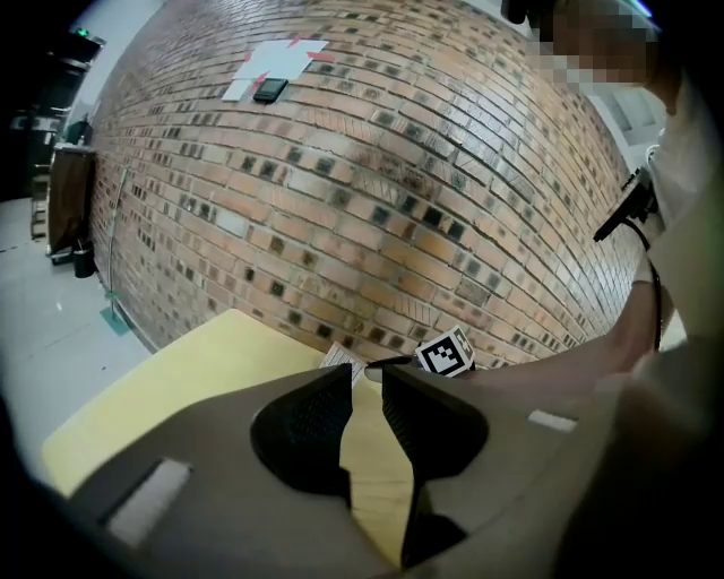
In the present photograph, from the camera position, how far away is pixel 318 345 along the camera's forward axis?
51.4 cm

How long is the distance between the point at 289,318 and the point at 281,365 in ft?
0.48

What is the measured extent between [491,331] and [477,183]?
46.6 centimetres

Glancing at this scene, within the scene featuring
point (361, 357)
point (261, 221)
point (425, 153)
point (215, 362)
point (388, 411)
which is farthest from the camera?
point (361, 357)

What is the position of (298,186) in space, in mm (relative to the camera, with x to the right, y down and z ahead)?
(-171, -260, 390)

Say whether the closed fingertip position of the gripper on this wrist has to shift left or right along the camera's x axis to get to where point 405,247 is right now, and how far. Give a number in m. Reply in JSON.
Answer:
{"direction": "right", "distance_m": 0.099}

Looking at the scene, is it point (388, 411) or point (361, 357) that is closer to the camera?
point (388, 411)

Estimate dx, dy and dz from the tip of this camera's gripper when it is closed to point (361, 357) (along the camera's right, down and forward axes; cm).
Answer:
(-1.6, 17.9, 41.2)

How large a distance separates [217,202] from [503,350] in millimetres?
1096

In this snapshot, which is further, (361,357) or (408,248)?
(361,357)

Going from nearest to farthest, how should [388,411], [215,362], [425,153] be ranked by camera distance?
1. [388,411]
2. [215,362]
3. [425,153]

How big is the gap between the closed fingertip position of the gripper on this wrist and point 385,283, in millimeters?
353

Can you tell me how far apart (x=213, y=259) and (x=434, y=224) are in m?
0.68

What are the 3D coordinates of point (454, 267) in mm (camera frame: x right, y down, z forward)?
(248, -51, 436)

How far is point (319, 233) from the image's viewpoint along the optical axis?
0.42 metres

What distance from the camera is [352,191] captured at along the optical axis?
393mm

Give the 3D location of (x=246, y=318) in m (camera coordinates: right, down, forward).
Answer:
(-0.378, 0.105, 0.479)

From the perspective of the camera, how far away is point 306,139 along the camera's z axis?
354 millimetres

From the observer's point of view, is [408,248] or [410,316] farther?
[410,316]

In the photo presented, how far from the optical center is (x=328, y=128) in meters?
0.34

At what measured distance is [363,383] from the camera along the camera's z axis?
0.47 metres

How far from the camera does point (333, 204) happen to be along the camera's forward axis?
0.40m

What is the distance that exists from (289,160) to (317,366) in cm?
57.8

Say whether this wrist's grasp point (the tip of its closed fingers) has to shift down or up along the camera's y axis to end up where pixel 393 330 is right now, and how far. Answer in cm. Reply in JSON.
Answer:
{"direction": "down", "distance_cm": 8.0}

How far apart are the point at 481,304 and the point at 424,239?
0.28m

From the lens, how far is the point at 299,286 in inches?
18.26

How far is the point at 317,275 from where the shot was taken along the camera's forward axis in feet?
1.49
